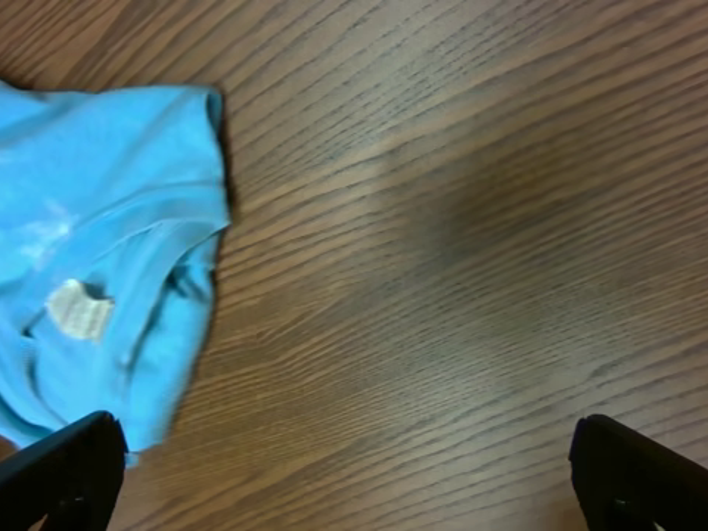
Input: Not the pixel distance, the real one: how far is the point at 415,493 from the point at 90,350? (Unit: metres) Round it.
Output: I get 0.23 metres.
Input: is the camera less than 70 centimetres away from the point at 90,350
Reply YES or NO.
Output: YES.
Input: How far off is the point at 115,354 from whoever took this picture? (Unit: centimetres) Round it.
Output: Close to 30 centimetres.
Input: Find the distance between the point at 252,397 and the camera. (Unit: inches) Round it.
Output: That's 12 inches.
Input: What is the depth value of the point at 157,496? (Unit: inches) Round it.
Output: 14 inches from the camera.
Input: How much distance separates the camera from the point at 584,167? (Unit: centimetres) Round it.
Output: Roughly 23 centimetres.
